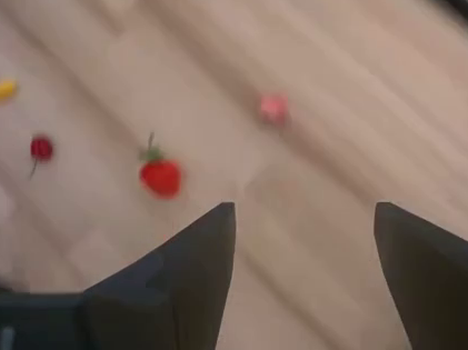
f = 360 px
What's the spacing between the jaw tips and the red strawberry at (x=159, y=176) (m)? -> 0.290
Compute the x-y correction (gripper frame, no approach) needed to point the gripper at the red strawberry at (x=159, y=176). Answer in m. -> left by 0.130 and down by 0.098
